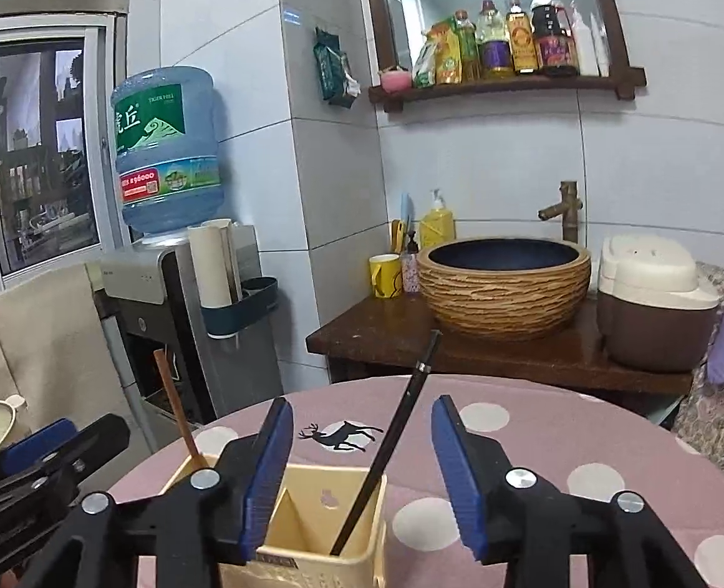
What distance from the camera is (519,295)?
62.1cm

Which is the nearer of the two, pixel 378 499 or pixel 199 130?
pixel 378 499

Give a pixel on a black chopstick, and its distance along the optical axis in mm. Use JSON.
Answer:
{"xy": [393, 441], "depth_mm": 206}

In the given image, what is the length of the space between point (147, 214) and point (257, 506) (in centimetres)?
83.4

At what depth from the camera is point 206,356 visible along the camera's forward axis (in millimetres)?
793

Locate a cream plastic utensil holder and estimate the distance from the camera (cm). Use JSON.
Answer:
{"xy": [317, 578], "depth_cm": 16.6}

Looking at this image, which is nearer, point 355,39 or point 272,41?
point 272,41

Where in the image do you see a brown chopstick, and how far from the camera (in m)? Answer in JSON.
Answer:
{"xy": [176, 404], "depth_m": 0.235}

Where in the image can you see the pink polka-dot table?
[536, 460]

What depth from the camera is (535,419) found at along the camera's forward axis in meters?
0.458

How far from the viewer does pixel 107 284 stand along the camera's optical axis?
2.666ft

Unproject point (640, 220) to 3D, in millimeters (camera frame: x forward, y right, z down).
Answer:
(798, 727, -200)

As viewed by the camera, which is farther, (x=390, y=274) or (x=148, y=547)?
(x=390, y=274)

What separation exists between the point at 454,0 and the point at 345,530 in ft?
3.945

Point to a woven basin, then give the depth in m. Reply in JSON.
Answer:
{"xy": [504, 286], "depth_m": 0.624}

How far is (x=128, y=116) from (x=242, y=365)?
0.648 metres

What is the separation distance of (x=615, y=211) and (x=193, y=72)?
1.081 metres

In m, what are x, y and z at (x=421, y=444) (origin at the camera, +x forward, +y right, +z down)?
(0.451, 0.074, 0.188)

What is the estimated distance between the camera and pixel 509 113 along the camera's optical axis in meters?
0.890

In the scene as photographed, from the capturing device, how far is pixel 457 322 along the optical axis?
717 millimetres

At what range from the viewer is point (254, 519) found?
2.85 inches

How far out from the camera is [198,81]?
72.0 centimetres

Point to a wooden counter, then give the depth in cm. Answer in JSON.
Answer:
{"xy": [486, 348], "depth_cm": 67.6}
